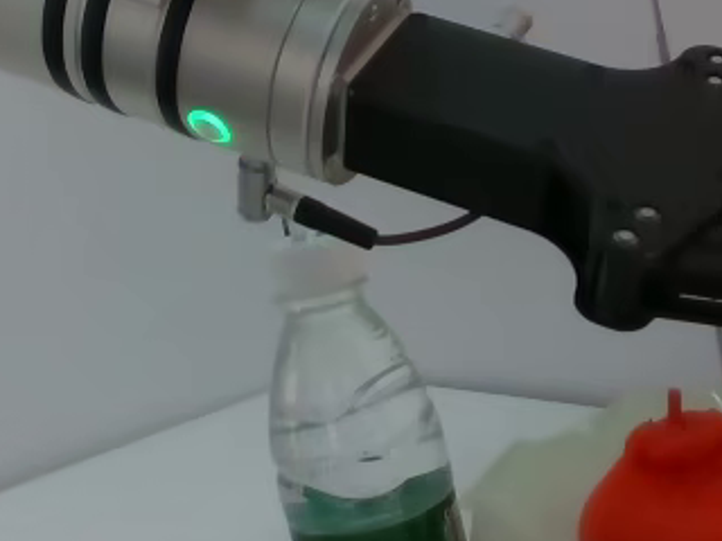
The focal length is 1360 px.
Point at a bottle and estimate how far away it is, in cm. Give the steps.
Location: (359, 447)
Edge pixels: (288, 511), (449, 477)
Span in pixels = √((449 − 288)² + (511 − 477)²) = 165 px
Actual span ≈ 5.6 cm
Depth = focal length × actual span / span in pixels = 1360 × 5.6 / 165 = 46.2 cm
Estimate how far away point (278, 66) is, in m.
0.37
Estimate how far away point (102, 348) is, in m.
0.99
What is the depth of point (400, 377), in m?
0.46
